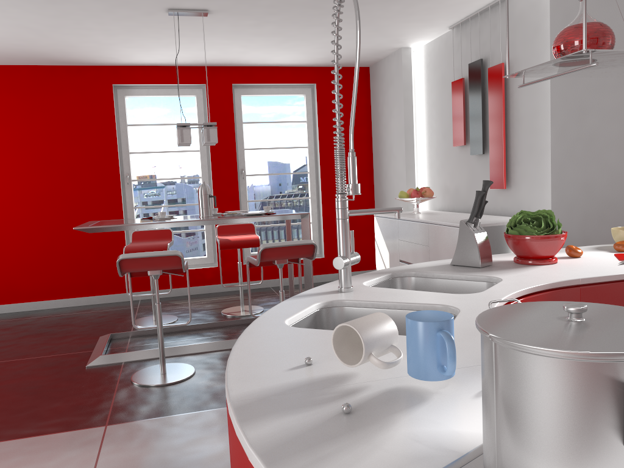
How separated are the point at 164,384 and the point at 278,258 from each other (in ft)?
3.53

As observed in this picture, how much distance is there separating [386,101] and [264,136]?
1500 mm

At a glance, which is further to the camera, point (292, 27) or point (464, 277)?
point (292, 27)

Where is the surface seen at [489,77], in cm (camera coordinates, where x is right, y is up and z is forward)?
(147, 129, 447)

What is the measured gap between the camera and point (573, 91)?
3.36 metres

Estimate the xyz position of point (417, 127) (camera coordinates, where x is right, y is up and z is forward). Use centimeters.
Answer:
(116, 118, 595)

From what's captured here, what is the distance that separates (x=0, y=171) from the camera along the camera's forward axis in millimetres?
5680

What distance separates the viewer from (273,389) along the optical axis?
936 millimetres

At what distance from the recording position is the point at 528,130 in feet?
13.5

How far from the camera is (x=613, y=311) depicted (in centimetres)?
56

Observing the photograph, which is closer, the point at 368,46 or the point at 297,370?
the point at 297,370

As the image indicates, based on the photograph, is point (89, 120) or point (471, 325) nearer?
point (471, 325)

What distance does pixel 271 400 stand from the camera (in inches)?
35.1

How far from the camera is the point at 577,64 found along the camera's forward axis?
203cm

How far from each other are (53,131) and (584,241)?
5.19 m

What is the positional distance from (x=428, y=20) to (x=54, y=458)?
4309 mm

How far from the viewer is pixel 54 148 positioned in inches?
228

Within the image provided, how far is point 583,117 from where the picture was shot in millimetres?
3296

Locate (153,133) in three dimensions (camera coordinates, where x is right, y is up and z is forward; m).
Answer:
(-1.80, 1.15, 6.16)

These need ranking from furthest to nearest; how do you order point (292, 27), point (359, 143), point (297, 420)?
point (359, 143)
point (292, 27)
point (297, 420)

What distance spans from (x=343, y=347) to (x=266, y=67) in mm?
5740

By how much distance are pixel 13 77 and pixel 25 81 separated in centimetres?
12

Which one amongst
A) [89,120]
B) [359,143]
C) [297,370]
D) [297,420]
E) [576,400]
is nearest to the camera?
[576,400]
